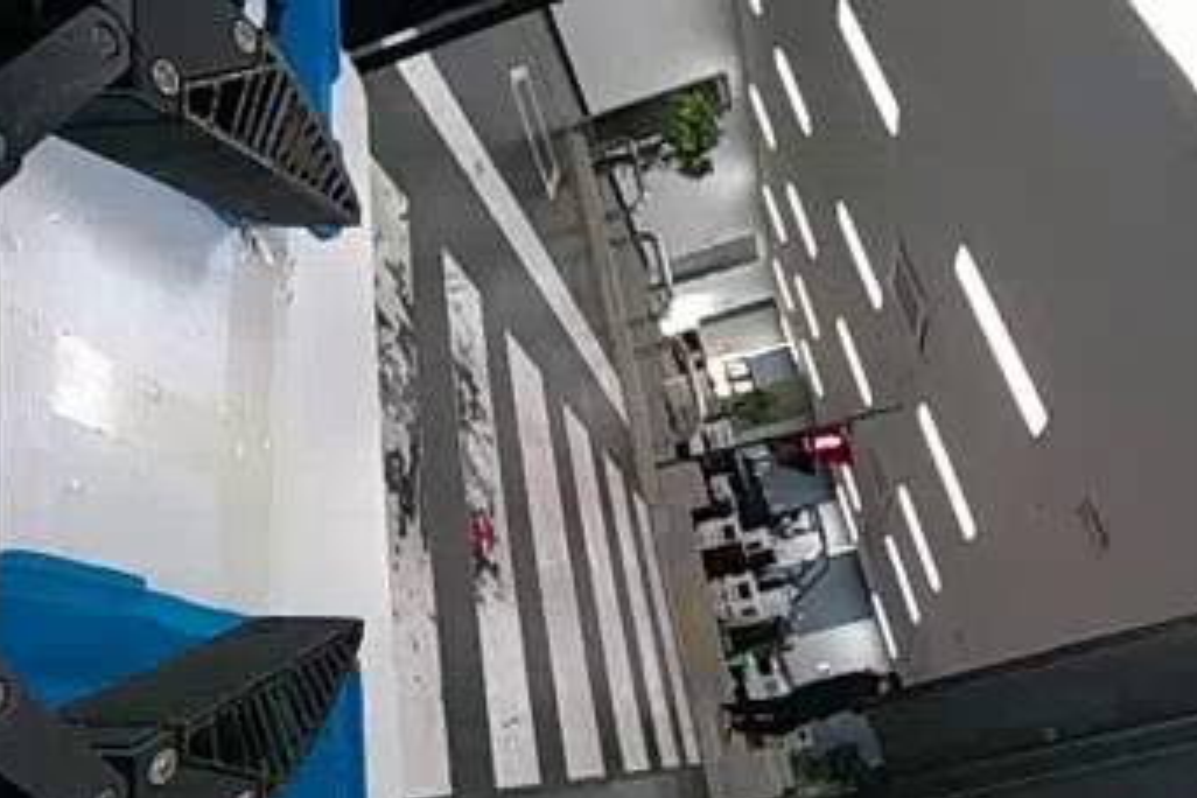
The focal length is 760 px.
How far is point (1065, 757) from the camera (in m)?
1.352
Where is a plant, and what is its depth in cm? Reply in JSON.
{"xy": [694, 127], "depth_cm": 852.2}
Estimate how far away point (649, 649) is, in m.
5.365
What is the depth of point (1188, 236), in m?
2.595
